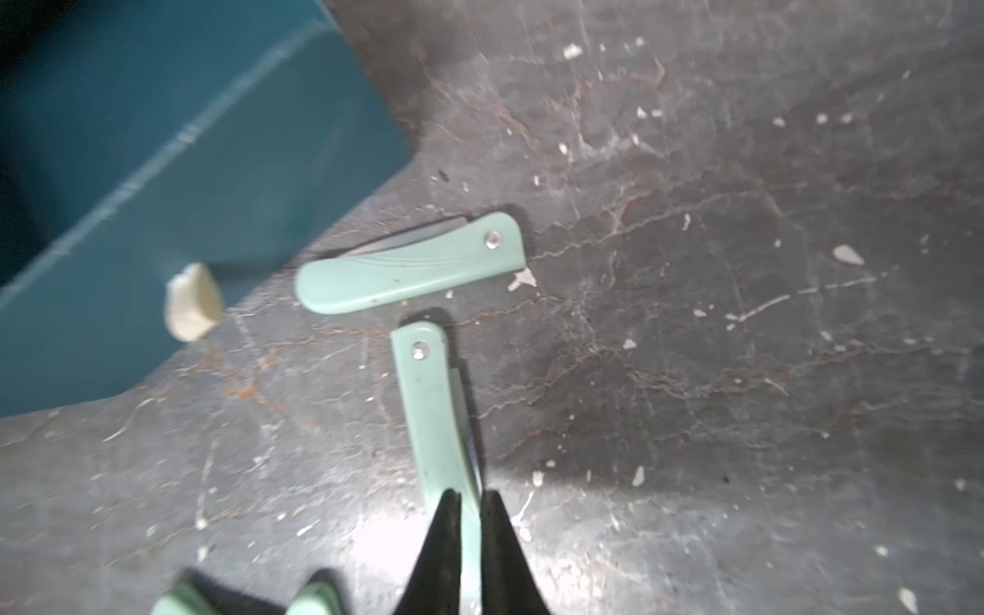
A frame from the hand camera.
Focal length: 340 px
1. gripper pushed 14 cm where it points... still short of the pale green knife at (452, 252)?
No
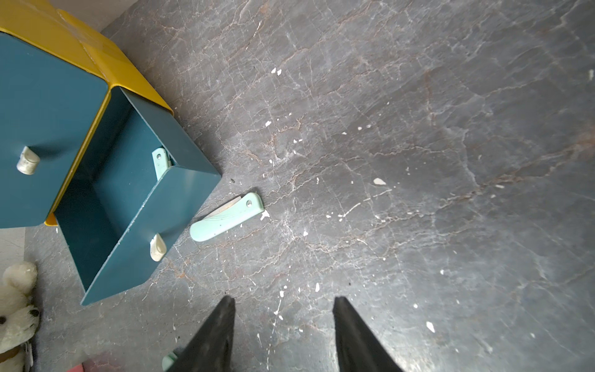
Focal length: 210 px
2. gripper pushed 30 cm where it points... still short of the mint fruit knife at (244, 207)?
No
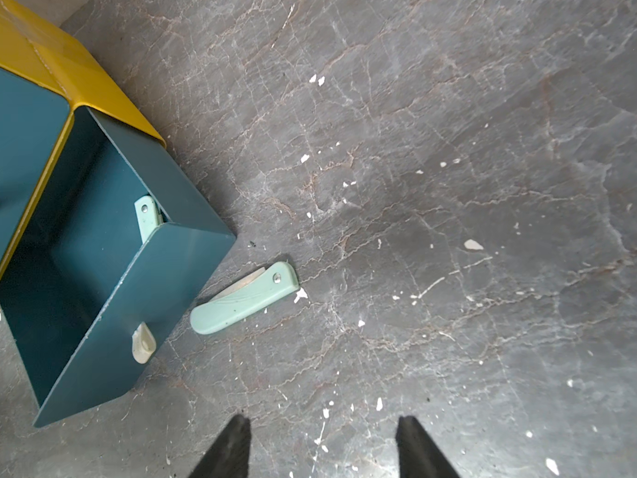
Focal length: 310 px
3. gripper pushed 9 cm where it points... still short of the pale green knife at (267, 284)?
Yes
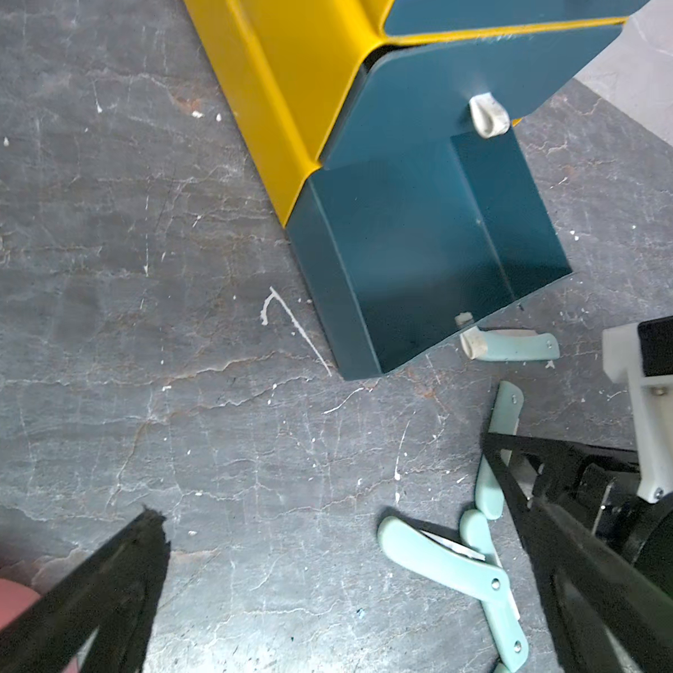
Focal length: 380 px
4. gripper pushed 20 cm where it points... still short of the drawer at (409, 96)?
No
